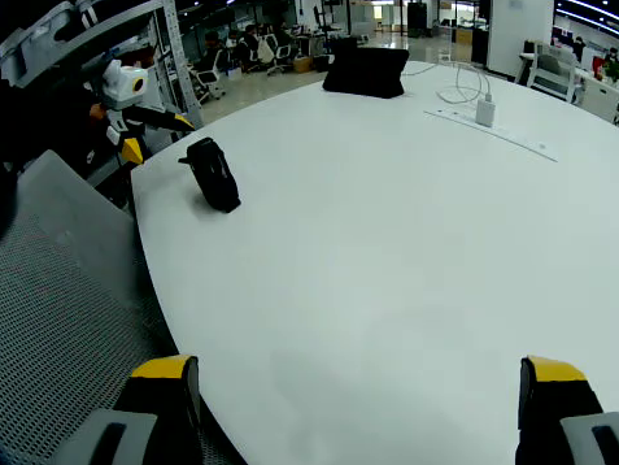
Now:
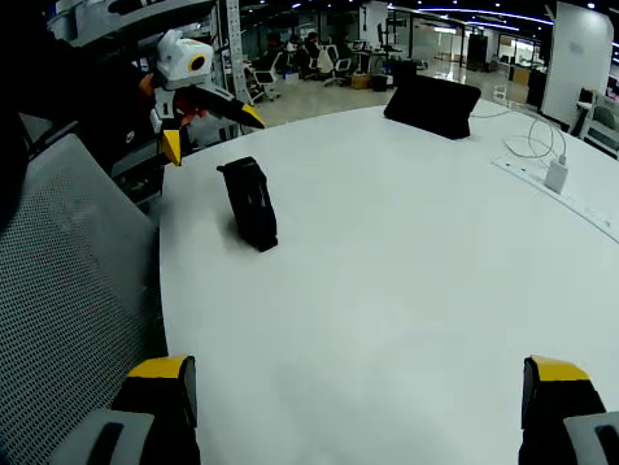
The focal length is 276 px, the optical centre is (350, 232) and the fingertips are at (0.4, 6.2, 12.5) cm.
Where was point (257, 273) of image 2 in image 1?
[231, 242]
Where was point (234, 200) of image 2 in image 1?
[198, 175]
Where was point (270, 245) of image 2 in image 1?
[235, 205]
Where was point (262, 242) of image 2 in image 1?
[228, 205]
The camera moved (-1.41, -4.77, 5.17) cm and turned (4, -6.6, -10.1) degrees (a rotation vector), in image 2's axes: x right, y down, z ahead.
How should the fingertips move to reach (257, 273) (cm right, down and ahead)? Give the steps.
In image 1: (231, 242)
Lens distortion: too large to triangulate
Depth by eye ≈ 27.8 cm
Right of the camera ≈ -9.8 cm
Down from the camera ≈ 4.3 cm
Offset = (right, down, depth) - fingertips = (-9.8, 4.3, 27.8) - (0.4, 6.2, 12.5) = (-10.2, -1.9, 15.3) cm
Would closing now pinch that exact spot? no
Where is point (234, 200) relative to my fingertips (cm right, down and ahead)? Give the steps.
In image 1: (198, 175)
Lens distortion: too large to triangulate
Depth by eye ≈ 28.9 cm
Right of the camera ≈ -13.1 cm
Down from the camera ≈ -3.6 cm
Offset = (right, down, depth) - fingertips = (-13.1, -3.6, 28.9) - (0.4, 6.2, 12.5) = (-13.5, -9.8, 16.4) cm
Would closing now pinch that exact spot? no
